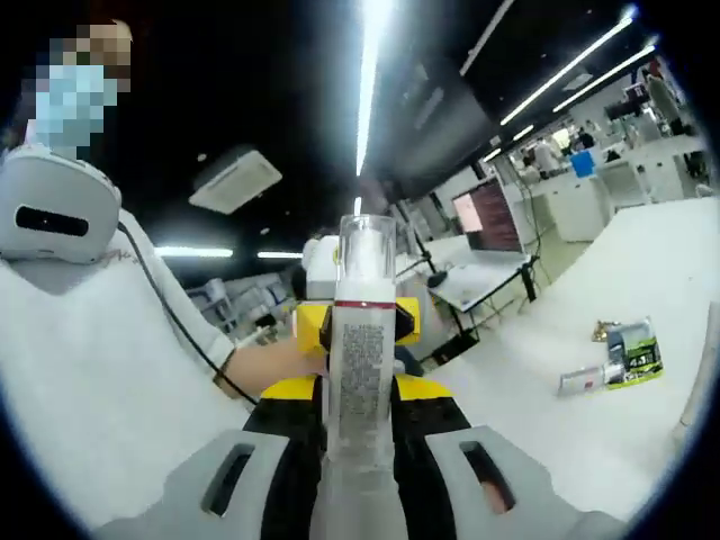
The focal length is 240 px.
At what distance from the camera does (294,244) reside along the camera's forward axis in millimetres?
5421

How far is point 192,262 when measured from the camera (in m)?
3.775

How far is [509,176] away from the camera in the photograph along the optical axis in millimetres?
4233

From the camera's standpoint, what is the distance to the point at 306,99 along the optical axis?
5.885ft

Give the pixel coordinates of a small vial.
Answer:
[579,380]

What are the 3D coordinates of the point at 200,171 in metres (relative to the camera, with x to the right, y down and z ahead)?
(-1.595, -1.019, 1.913)

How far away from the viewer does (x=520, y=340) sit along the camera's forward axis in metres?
0.457

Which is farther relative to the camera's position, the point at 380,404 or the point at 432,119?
the point at 432,119

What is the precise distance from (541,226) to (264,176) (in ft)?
12.361

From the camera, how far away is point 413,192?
934mm

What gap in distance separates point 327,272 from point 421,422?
168mm

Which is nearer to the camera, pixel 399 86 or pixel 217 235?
pixel 399 86

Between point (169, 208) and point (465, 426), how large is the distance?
308.2 centimetres

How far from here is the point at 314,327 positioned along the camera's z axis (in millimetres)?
116

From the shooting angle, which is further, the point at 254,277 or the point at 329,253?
the point at 254,277

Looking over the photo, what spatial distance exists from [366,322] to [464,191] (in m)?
0.782

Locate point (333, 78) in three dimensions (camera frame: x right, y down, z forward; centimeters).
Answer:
(-20.8, -175.5, 164.2)

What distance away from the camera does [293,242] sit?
536.3 cm
